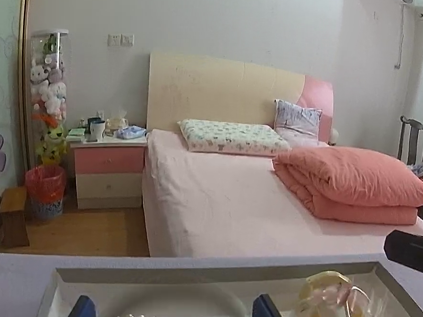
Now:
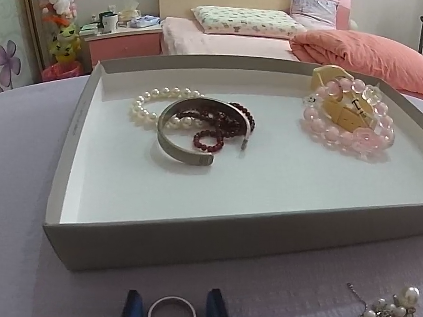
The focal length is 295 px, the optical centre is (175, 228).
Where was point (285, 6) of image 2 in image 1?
[270, 119]
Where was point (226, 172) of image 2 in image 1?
out of view
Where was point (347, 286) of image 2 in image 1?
out of view
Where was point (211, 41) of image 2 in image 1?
[194, 161]
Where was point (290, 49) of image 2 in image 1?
[273, 169]
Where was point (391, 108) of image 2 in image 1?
[387, 303]
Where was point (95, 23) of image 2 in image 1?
[83, 128]
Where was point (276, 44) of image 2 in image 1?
[259, 164]
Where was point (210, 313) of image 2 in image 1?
out of view
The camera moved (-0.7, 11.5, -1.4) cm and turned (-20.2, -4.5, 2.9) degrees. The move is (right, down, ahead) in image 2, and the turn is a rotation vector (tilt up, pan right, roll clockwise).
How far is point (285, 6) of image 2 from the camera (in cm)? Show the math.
Match in image 1: (270, 119)
Lens distortion: too large to triangulate
Estimated depth ≈ 155.6 cm
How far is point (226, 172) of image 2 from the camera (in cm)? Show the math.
Match in image 1: out of view, so can't triangulate
Estimated depth ≈ 18.5 cm
